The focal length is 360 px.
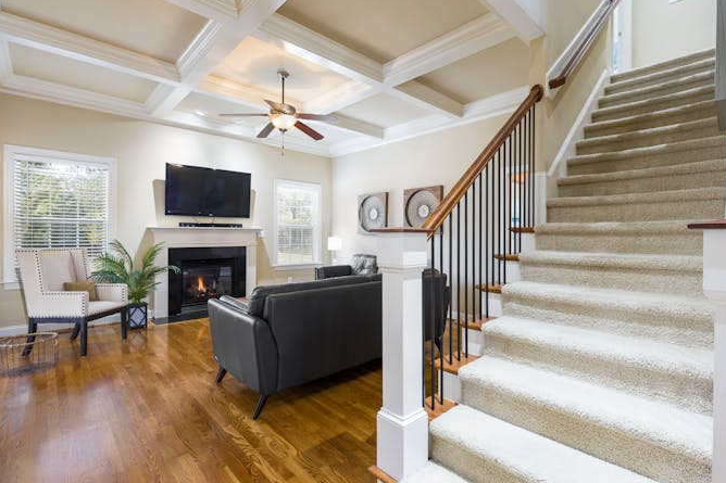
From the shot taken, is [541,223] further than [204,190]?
No

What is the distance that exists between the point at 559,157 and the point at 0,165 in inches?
232

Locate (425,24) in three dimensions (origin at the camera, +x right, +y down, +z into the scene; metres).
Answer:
(0.56, -1.93, 3.27)

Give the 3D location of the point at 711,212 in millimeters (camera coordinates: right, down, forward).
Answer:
(2003, -169, 2004)

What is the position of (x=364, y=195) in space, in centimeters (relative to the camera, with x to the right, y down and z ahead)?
(4, -82, 659)

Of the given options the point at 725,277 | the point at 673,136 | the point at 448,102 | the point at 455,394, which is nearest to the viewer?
the point at 725,277

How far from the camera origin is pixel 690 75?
321 cm

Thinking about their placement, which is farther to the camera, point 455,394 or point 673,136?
point 673,136

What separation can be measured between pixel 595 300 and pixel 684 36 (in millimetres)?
4428

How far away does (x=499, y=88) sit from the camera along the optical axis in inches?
177

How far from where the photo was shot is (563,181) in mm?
2882

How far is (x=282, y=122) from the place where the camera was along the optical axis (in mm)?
4112

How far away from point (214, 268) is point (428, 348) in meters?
3.80

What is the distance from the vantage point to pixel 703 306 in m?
1.52

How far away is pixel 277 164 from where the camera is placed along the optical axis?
21.8 ft

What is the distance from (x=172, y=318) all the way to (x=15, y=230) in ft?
6.51

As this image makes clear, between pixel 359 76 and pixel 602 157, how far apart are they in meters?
2.48

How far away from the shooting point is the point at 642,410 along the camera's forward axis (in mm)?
1339

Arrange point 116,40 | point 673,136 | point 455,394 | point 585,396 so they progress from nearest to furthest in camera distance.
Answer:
point 585,396 < point 455,394 < point 673,136 < point 116,40

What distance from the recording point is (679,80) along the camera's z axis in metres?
3.07

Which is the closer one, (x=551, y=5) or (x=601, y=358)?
(x=601, y=358)

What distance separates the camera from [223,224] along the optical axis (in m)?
6.01

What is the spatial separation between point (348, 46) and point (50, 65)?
3.24 meters
